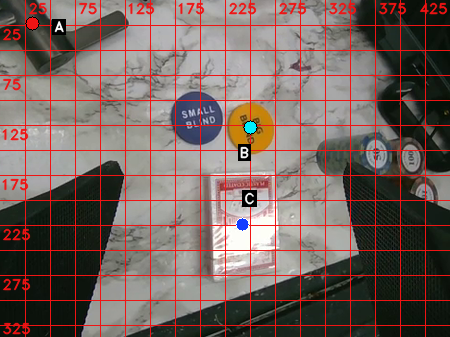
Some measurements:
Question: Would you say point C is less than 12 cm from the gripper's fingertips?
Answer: No

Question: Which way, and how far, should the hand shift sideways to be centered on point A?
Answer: 14.6 cm to the left

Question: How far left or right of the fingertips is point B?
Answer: 0.9 cm to the right

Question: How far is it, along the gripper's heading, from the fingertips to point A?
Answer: 14.1 cm

